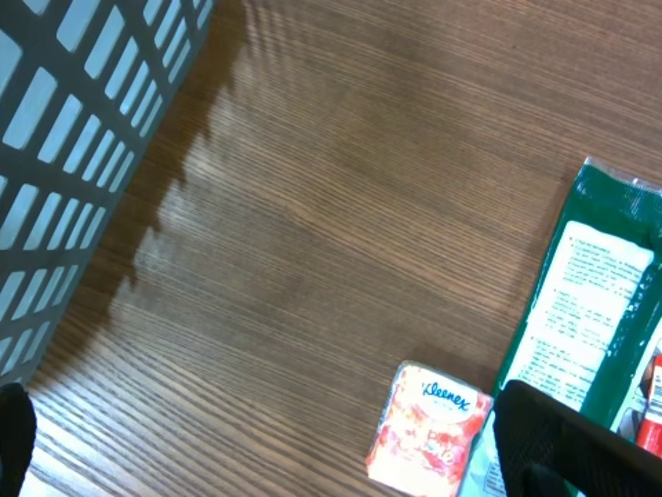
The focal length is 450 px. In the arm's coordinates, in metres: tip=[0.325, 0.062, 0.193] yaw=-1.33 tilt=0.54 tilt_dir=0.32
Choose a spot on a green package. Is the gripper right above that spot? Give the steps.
Green package: at (617, 308)
Where the gripper would land: (279, 324)
Error right in the picture ≈ 0.210 m
Error up in the picture ≈ 0.014 m
Picture right, in the arm's axes = (cos(yaw), sin(yaw)) = (cos(-1.33), sin(-1.33)) = (0.238, -0.971)
Picture up, in the arm's axes = (-sin(yaw), cos(yaw)) = (0.971, 0.238)
Move = error right × picture right + error up × picture up = 0.210 × (0.238, -0.971) + 0.014 × (0.971, 0.238) = (0.064, -0.201) m
Goal = tip + move = (0.325, 0.062) + (0.064, -0.201) = (0.389, -0.139) m
Distance to move = √(0.064² + (-0.201)²) = 0.211 m
Lined up (within 0.02 m)? 0.211 ≥ 0.02, so no
